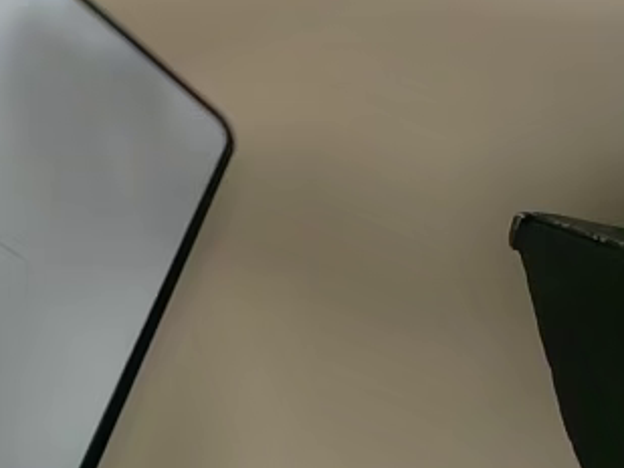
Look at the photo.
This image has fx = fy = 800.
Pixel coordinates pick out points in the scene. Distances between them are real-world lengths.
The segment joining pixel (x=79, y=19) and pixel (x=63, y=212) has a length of 8.7 centimeters.
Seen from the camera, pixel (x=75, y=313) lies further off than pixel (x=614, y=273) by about 14.5 centimeters.
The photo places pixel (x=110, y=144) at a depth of 27.2 centimeters.
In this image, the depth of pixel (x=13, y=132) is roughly 24.3 centimeters.
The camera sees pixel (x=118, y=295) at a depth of 24.6 centimeters.
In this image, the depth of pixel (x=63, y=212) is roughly 24.4 centimeters.
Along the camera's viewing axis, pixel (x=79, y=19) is 28.8 centimeters out.
